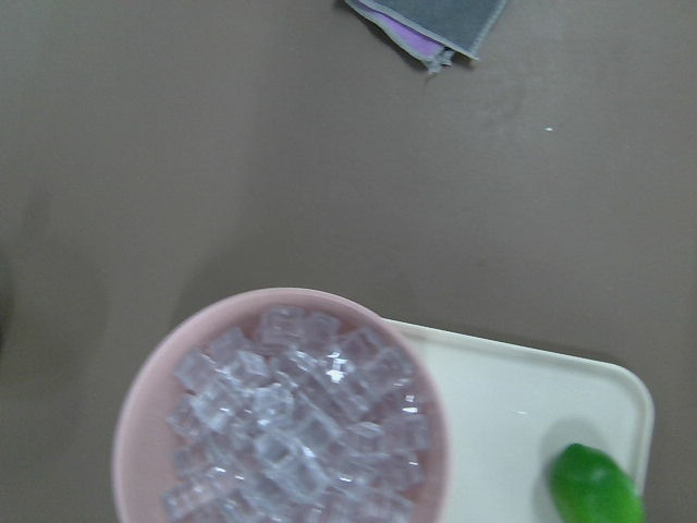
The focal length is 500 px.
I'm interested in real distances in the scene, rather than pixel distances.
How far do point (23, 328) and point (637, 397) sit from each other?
48.9 centimetres

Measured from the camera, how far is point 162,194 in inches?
16.78

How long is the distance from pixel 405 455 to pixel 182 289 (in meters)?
0.221

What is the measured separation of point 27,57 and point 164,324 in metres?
0.278

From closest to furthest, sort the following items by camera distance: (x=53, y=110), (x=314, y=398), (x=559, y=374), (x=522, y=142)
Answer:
(x=314, y=398)
(x=559, y=374)
(x=522, y=142)
(x=53, y=110)

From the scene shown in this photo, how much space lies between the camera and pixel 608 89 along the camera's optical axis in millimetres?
403

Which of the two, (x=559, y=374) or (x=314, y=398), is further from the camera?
(x=559, y=374)

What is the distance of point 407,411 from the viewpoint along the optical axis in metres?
0.319

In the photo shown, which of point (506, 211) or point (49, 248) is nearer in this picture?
point (506, 211)

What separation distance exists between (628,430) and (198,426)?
0.306 meters

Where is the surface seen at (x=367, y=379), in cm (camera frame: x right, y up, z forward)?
(1.1, -7.7, 32.3)

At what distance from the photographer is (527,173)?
400mm

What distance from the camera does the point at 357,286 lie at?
1.316 feet

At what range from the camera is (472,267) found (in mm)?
395

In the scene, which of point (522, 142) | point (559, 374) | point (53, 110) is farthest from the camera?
point (53, 110)

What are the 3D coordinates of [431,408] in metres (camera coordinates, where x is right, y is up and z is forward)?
(0.049, -0.089, 0.301)

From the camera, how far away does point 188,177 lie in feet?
1.398

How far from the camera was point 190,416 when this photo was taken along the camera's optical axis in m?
0.335

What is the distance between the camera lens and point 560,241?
15.40 inches

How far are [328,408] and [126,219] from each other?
0.781 ft

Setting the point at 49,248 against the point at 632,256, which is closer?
the point at 632,256

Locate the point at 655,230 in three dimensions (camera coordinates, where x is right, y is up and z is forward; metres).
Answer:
(0.234, 0.023, 0.386)

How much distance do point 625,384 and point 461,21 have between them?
1.028ft
